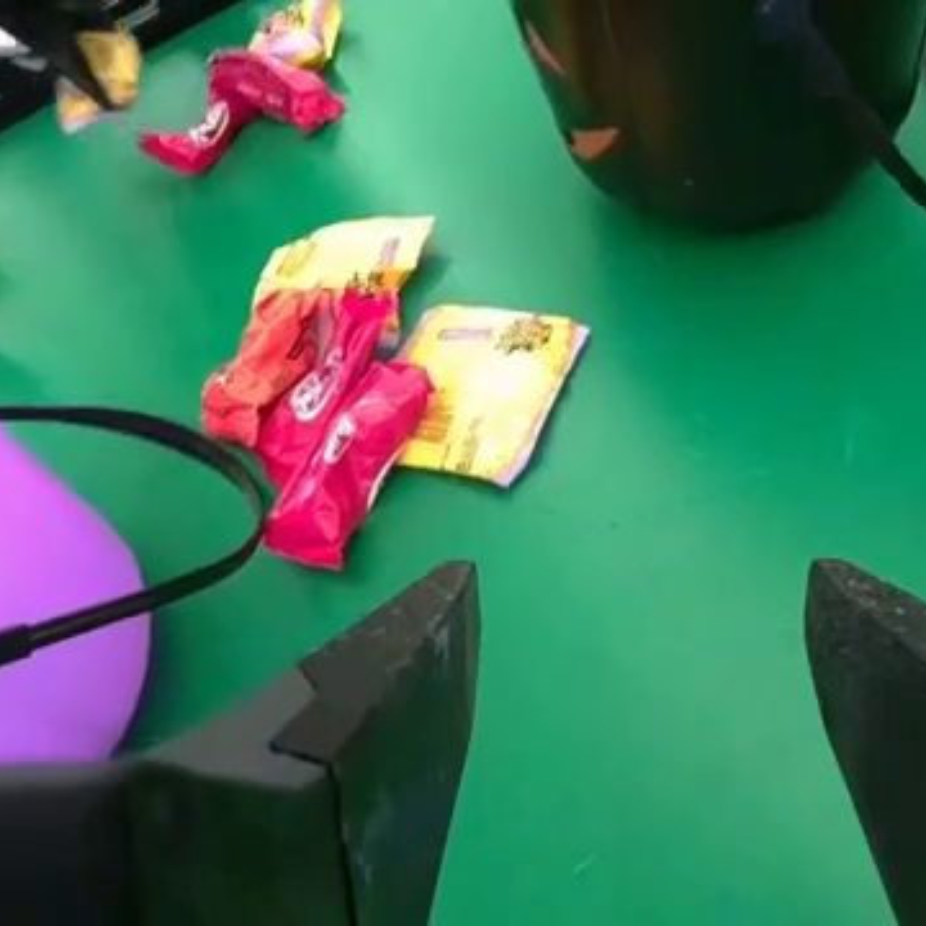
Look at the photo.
To line up sideways with the red sweet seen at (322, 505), should the gripper move to the left or to the right?
1. right
2. left
2
Would the yellow candy packet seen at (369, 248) need to move right or left in this photo to end up aligned with the gripper?
1. right
2. left
1
Would the fingertips overshoot the yellow candy packet if the gripper advanced 20 inches?
1. No
2. Yes
2
Against the yellow candy packet, is the red sweet down or up in the picture?
1. up
2. down
2
